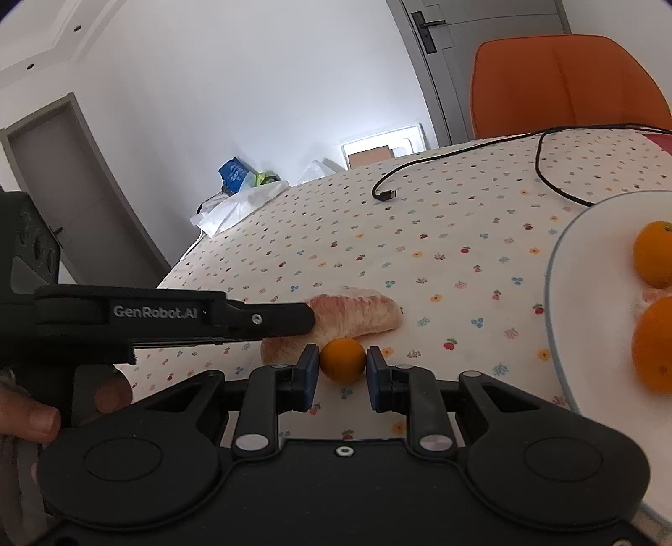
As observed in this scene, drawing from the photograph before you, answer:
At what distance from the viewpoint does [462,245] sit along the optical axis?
0.737 feet

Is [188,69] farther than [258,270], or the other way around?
[188,69]

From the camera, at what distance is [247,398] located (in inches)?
2.90

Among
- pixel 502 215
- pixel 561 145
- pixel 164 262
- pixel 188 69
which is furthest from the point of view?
pixel 164 262

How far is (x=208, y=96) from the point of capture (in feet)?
5.279

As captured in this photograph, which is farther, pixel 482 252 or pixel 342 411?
pixel 482 252

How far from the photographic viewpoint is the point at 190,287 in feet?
1.184

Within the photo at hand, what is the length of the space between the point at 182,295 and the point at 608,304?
19.6 cm

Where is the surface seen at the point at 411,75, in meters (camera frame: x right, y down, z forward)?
(0.334, -1.013, 1.315)

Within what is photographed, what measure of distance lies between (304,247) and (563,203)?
25.3 centimetres

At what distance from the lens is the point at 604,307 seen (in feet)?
0.376

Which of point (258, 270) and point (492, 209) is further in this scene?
point (258, 270)

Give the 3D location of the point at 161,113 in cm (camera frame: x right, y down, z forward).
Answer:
(-130.5, -117.0, 172.5)

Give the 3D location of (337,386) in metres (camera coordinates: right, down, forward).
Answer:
(-0.004, 0.061, 0.168)

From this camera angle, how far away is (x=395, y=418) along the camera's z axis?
5.46 inches

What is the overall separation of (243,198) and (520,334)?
0.452 m

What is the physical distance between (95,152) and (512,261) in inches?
116.53

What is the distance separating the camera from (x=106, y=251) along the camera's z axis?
6.640 feet

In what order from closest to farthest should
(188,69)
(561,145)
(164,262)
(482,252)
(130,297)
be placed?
(130,297) < (482,252) < (561,145) < (188,69) < (164,262)

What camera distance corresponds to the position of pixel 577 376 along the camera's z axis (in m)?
0.082

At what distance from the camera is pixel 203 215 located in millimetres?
1912

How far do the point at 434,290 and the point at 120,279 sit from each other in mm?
2732

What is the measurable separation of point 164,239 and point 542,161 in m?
2.932
